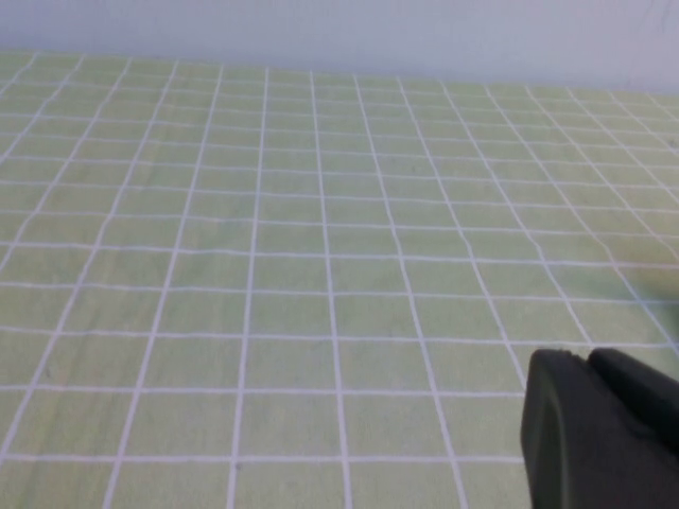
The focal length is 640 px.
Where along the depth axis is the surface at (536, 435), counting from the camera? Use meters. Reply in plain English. Along the camera's viewing axis, the surface at (536, 435) is 0.104m out.
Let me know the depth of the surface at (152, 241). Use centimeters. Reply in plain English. The surface at (152, 241) has a depth from the camera of 44.5cm.
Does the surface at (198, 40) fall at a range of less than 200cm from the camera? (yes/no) yes
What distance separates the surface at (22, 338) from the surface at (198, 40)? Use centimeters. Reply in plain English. Straight-line distance, the surface at (22, 338) to the surface at (198, 40): 51.0cm.
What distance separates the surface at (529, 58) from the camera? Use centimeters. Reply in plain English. The surface at (529, 58) is at a depth of 77.4cm.
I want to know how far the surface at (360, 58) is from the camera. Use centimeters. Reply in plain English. From the lens, the surface at (360, 58) is about 77.3cm away.
